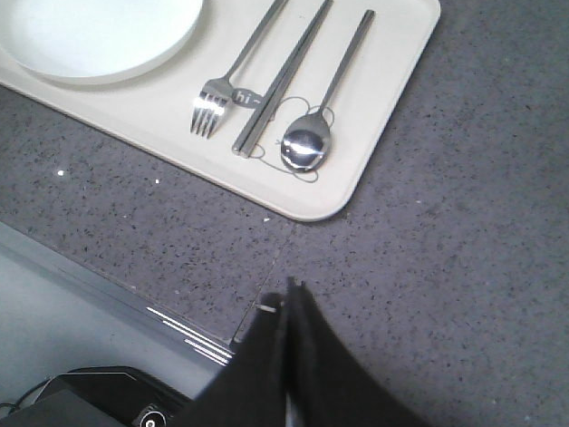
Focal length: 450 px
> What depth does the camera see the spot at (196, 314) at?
29.5 cm.
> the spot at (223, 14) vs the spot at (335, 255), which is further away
The spot at (223, 14).
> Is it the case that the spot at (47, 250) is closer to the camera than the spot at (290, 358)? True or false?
False.
